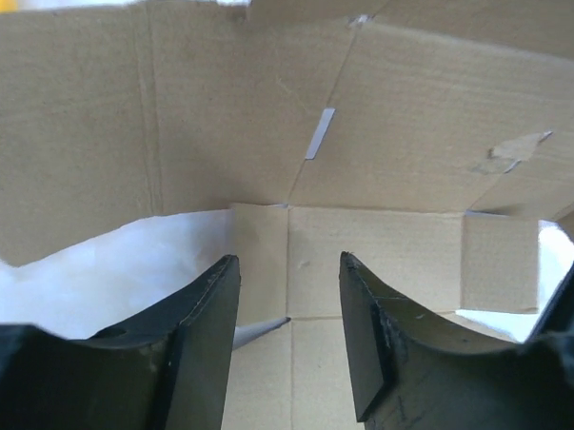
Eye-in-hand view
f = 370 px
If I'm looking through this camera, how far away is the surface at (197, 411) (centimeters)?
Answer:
The camera is 8.5 cm from the surface at (197, 411).
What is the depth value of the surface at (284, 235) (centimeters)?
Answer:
19.7 cm, roughly.
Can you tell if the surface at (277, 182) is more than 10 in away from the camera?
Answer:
no
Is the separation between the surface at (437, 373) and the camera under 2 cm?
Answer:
no
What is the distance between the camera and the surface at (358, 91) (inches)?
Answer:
Somewhere near 5.2 in.
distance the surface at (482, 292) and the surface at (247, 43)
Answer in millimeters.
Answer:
Roughly 199 mm.
